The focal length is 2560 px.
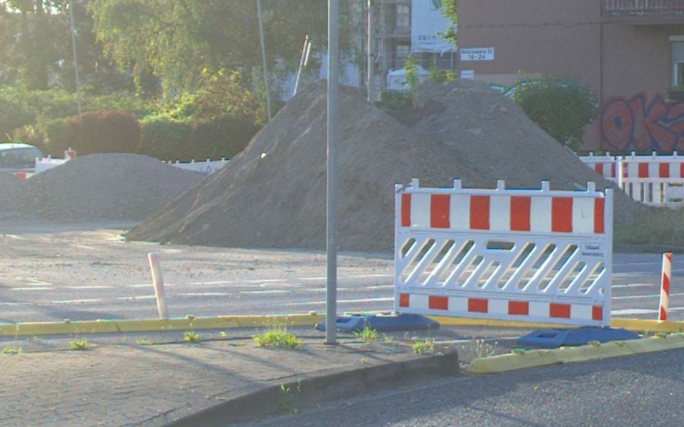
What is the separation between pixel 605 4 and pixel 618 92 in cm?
549

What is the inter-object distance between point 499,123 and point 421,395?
2395cm

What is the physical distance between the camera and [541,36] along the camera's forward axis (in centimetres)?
5824

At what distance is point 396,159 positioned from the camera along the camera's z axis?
3644 centimetres

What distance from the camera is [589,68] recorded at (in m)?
57.4

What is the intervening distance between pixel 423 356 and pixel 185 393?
2.42m

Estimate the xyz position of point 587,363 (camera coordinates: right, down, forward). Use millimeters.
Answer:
(1556, 945, 16239)

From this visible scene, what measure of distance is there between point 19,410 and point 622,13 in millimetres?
44922

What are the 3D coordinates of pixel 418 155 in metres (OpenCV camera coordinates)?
(1.08, -0.81, 36.15)

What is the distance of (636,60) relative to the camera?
185ft

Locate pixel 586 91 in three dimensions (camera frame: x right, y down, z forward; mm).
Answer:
(4957, -2456, 51901)

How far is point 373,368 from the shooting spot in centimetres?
1464

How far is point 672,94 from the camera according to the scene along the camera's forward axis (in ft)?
183

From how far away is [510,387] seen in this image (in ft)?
48.9

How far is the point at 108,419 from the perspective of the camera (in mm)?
12771

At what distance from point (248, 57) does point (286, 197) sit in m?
39.3

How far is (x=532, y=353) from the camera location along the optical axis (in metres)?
15.8
